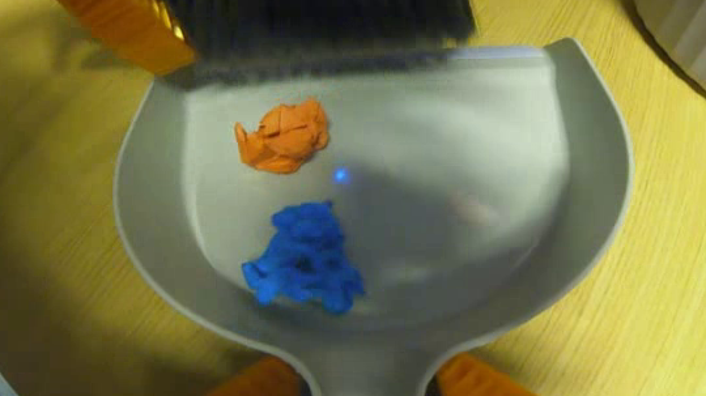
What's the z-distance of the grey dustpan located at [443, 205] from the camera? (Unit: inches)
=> Roughly 6.2in from the viewpoint.
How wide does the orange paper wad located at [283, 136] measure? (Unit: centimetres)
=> I'd say 4.0cm.
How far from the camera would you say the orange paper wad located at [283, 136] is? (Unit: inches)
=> 6.6in.
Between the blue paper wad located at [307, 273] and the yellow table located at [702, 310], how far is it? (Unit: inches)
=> Around 6.6in, point to point.
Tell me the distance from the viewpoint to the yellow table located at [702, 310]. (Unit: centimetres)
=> 12.4cm or so.
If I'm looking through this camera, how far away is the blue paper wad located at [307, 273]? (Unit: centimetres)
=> Depth: 14.5cm.
